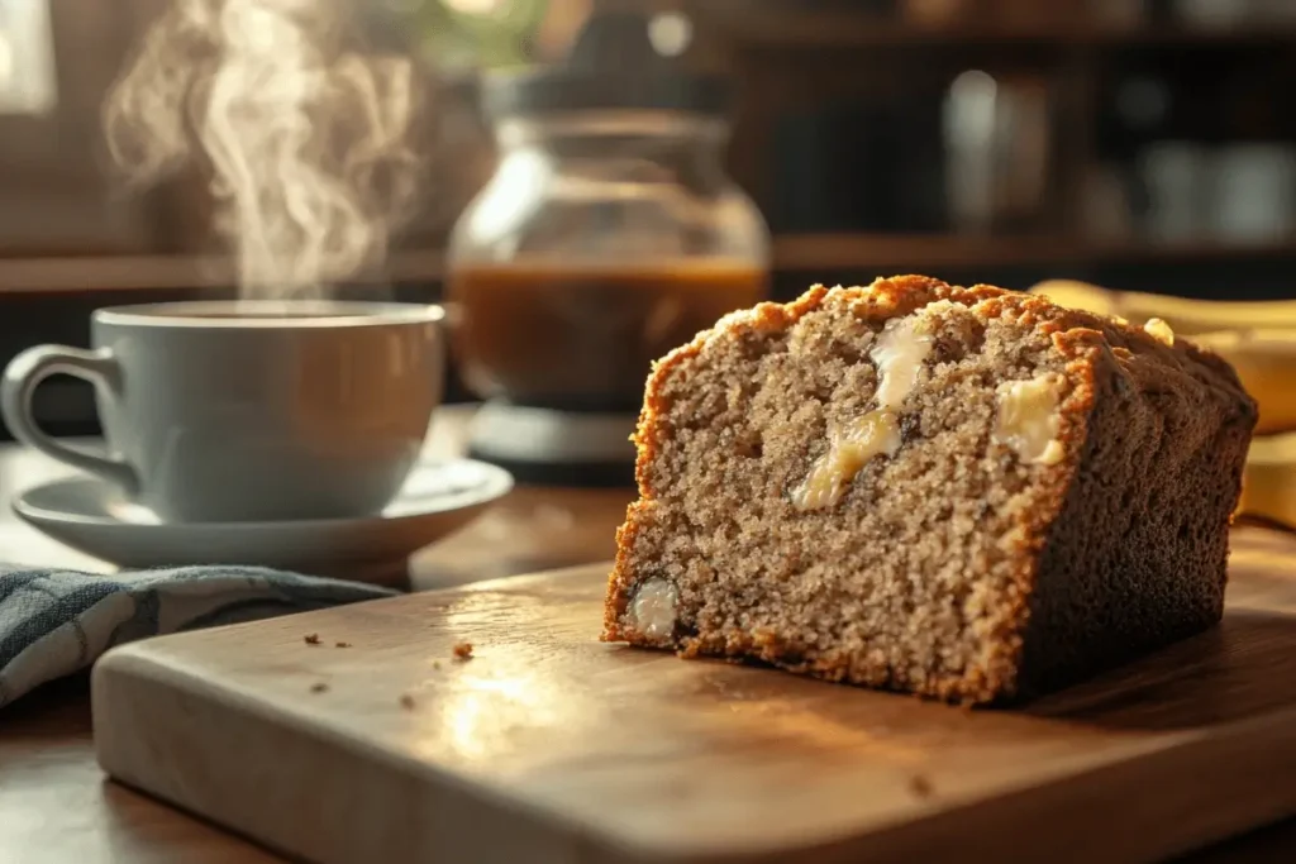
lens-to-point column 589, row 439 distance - 0.890 meters
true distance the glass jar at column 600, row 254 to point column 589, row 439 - 0.100 meters
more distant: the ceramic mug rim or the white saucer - the ceramic mug rim
